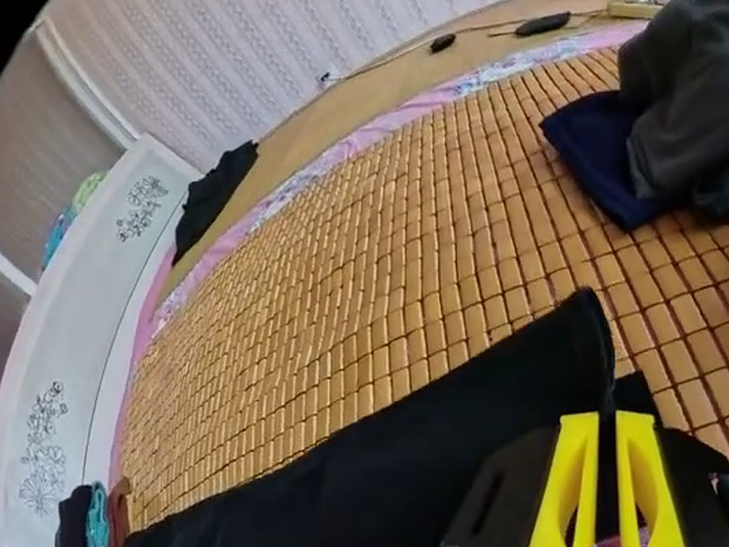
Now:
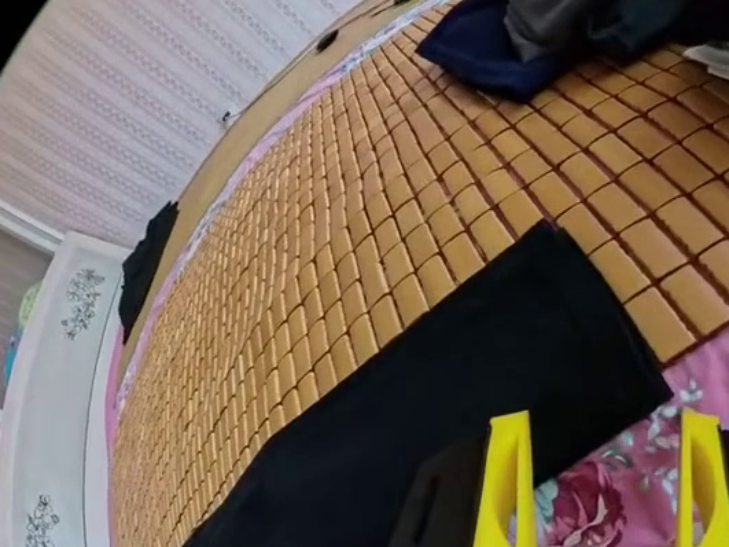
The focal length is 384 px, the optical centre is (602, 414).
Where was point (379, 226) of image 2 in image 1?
[489, 298]
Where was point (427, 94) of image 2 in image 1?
[542, 174]
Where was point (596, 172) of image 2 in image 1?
[671, 326]
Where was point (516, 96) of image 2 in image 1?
[622, 224]
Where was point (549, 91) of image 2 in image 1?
[649, 228]
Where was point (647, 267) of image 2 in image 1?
[690, 417]
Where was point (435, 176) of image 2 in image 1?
[544, 273]
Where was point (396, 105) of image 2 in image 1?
[511, 169]
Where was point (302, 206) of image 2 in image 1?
[409, 236]
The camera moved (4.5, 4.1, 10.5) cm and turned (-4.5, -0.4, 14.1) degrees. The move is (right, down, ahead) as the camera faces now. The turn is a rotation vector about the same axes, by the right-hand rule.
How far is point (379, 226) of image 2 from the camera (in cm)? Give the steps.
Same point in image 1: (489, 298)
Lens distortion: too large to triangulate
Estimated depth ≈ 28.0 cm
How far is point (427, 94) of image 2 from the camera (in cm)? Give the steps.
Same point in image 1: (542, 174)
Lens distortion: too large to triangulate
Estimated depth ≈ 32.2 cm
